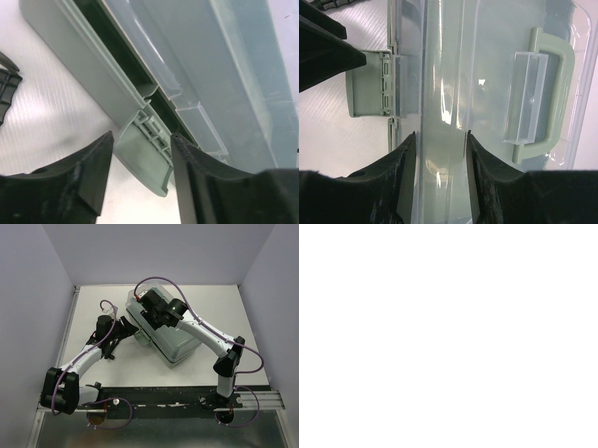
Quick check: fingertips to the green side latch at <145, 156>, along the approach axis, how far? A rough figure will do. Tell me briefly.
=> The green side latch at <145, 156>: 0.01m.
